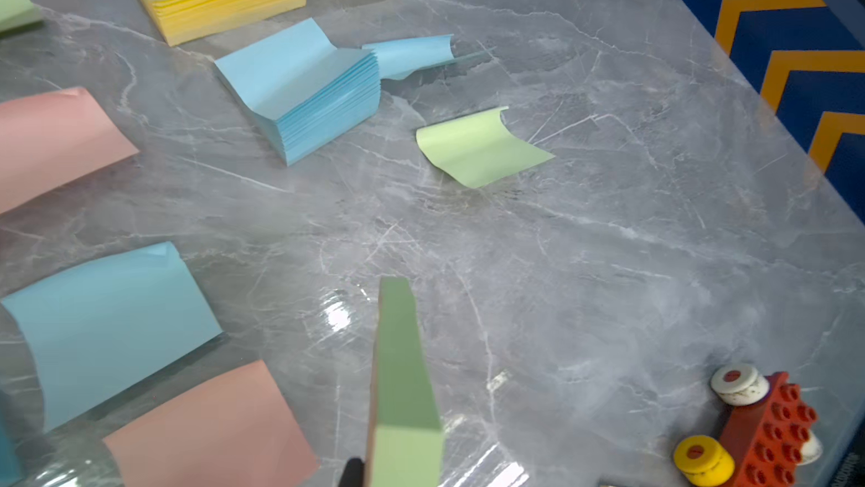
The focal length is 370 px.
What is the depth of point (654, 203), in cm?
30.7
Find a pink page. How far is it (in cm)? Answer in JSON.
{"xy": [213, 456], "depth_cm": 17.9}
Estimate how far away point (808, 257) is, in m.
0.33
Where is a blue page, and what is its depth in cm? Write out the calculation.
Location: (113, 318)
Endpoints: (76, 266), (134, 383)
Apparent span = √((134 − 76)² + (383 − 266)²) = 131 px
True span ≈ 6.2 cm
Depth = focal length × true span ÷ apparent span = 370 × 6.2 ÷ 131 = 17.5 cm
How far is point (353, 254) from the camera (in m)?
0.23
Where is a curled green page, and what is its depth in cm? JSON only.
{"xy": [471, 144], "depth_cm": 27.6}
